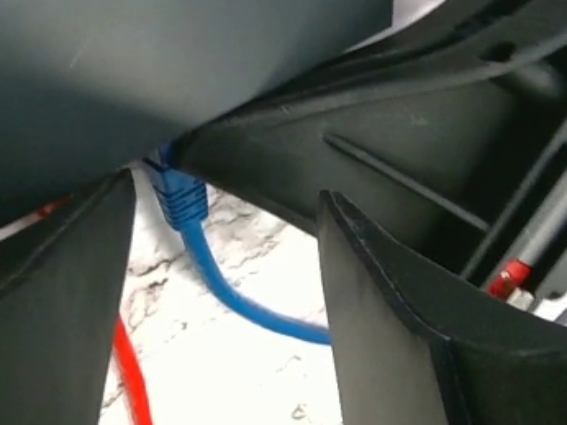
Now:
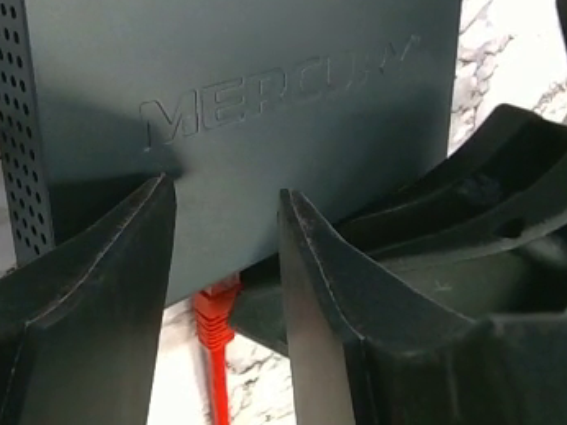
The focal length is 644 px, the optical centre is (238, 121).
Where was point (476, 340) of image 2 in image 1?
on the gripper
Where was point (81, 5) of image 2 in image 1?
out of view
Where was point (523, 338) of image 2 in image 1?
on the gripper
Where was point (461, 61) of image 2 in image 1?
out of view
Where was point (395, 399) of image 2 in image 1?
on the gripper
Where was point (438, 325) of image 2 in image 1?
on the gripper
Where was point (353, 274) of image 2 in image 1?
on the gripper
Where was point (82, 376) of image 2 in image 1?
on the gripper
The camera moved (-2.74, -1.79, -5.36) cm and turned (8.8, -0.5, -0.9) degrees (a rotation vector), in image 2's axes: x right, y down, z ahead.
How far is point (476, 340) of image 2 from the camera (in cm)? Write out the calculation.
Same point in image 1: it moves with the camera, so can't triangulate
Estimated depth ≈ 3.3 cm
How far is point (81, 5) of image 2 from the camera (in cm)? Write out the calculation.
Same point in image 1: out of view, so can't triangulate
Estimated depth ≈ 12.8 cm
